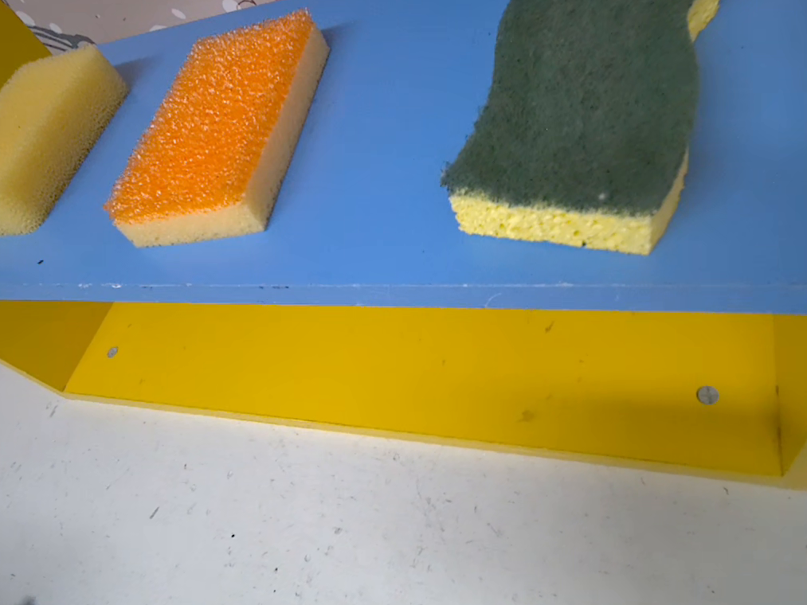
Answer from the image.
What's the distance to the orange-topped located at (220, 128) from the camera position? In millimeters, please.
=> 232 mm
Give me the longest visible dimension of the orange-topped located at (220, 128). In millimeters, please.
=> 122 mm
